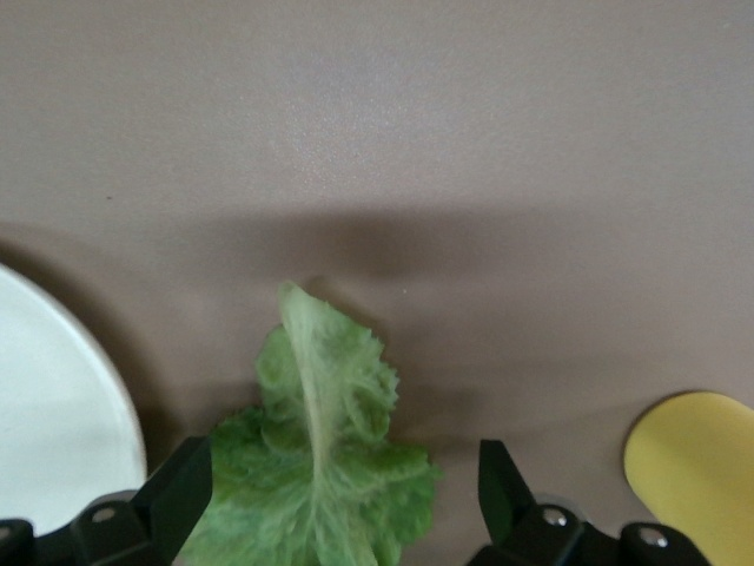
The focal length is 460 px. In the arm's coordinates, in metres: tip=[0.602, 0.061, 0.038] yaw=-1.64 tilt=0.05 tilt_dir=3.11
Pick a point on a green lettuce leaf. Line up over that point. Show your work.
Green lettuce leaf: at (315, 489)
Where the gripper would land: (353, 417)
Gap right in the picture: about -0.017 m
Gap up in the picture: about -0.033 m
Picture right, in the arm's axes = (cos(yaw), sin(yaw)) = (cos(-1.64), sin(-1.64)) = (-0.069, -0.998)
Picture up, in the arm's axes = (-sin(yaw), cos(yaw)) = (0.998, -0.069)
Move = gap right * picture right + gap up * picture up = -0.017 * (-0.069, -0.998) + (-0.033) * (0.998, -0.069) = (-0.032, 0.019) m
Goal = tip + move = (0.602, 0.061) + (-0.032, 0.019) = (0.570, 0.080) m
Distance to move = sqrt((-0.032)^2 + 0.019^2) = 0.037 m
Lined up already (within 0.02 m)? 0.037 >= 0.02, so no
